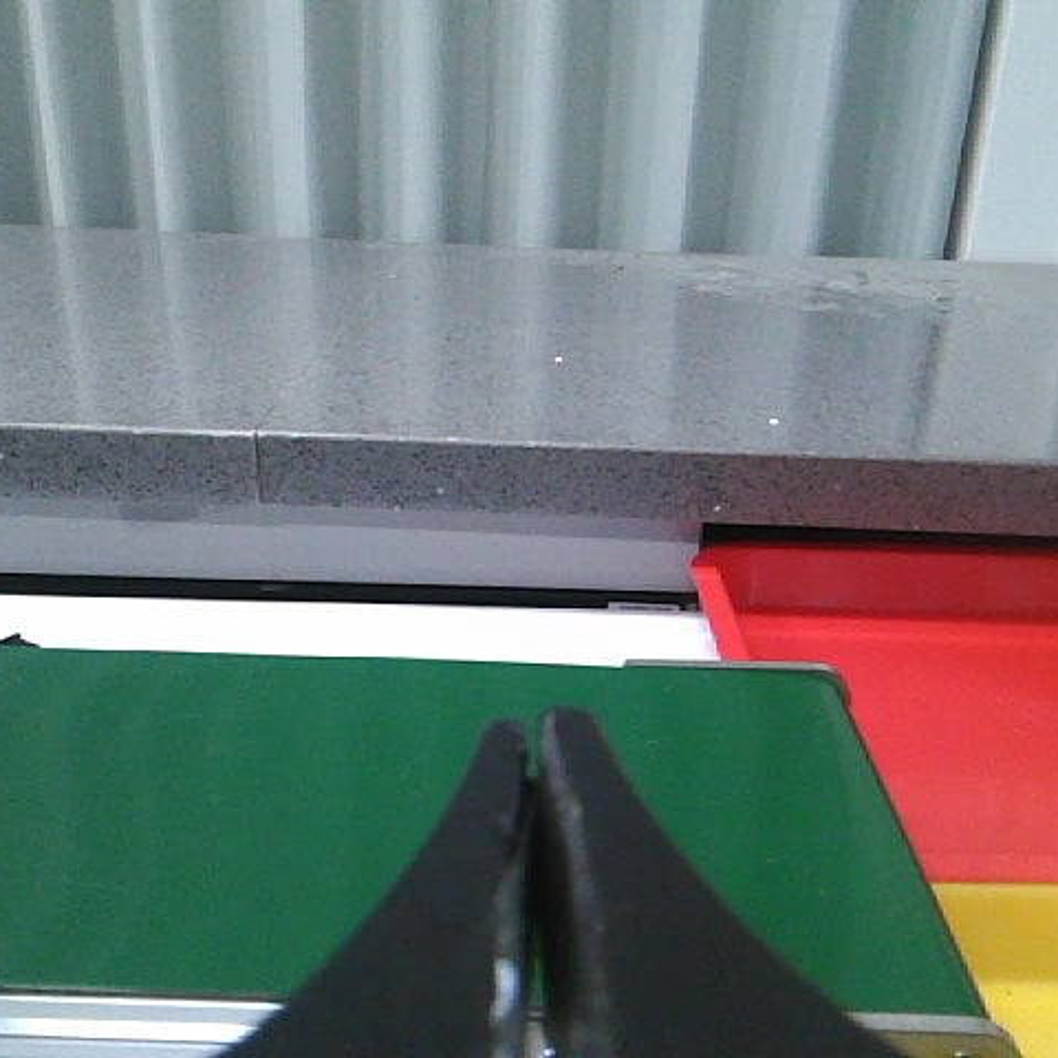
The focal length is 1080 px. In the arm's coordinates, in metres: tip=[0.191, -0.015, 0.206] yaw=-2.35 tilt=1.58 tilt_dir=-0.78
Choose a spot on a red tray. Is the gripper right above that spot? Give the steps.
Red tray: at (1023, 706)
Where the gripper would land: below the image
Offset right in the image ~ 0.219 m
Offset up in the image ~ 0.332 m
Image right, in the arm's axes = (cos(yaw), sin(yaw)) = (cos(-2.35), sin(-2.35)) = (-0.703, -0.711)
Image up, in the arm's axes = (-sin(yaw), cos(yaw)) = (0.711, -0.703)
Move = offset right * image right + offset up * image up = 0.219 * (-0.703, -0.711) + 0.332 * (0.711, -0.703) = (0.082, -0.389) m
Goal = tip + move = (0.191, -0.015) + (0.082, -0.389) = (0.273, -0.404) m
Distance to move = sqrt(0.082**2 + (-0.389)**2) = 0.398 m
Lined up (within 0.02 m)? 0.398 >= 0.02, so no
